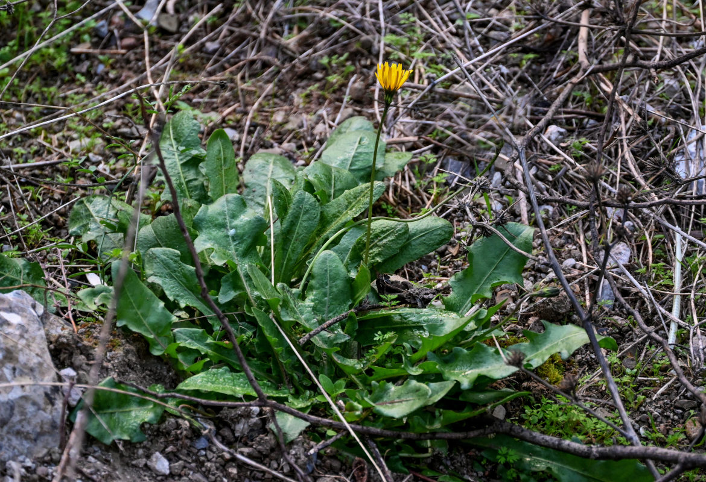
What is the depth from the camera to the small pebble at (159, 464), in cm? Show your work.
Opposite edges: (150, 456), (169, 473)
Physical span across the view ≈ 8.5 cm
Apparent span = √((169 - 150)² + (473 - 456)²) = 25 px
Focal length ≈ 590 px
Depth = focal length × physical span / apparent span = 590 × 8.5 / 25 = 200.6 cm
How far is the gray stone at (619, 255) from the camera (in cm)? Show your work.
Opposite edges: (621, 241), (621, 264)
Physical span across the view ≈ 11.7 cm
Apparent span = 264 - 241 = 23 px
Depth = focal length × physical span / apparent span = 590 × 11.7 / 23 = 300.1 cm
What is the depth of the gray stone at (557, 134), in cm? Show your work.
Opposite edges: (547, 127), (563, 140)
Physical span across the view ≈ 12.0 cm
Apparent span = √((563 - 547)² + (140 - 127)²) = 21 px
Depth = focal length × physical span / apparent span = 590 × 12.0 / 21 = 337.1 cm
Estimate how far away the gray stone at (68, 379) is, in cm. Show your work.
Opposite edges: (65, 368), (76, 405)
Physical span across the view ≈ 12.9 cm
Apparent span = √((76 - 65)² + (405 - 368)²) = 39 px
Depth = focal length × physical span / apparent span = 590 × 12.9 / 39 = 195.2 cm
